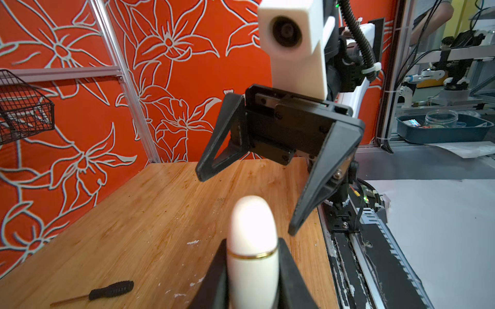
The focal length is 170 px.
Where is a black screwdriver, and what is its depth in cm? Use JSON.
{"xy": [117, 289], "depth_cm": 32.2}
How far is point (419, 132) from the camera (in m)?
0.641
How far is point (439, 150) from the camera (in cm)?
59.4
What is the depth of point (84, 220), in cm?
52.6
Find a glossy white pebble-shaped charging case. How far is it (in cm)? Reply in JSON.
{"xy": [251, 237], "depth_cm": 6.6}
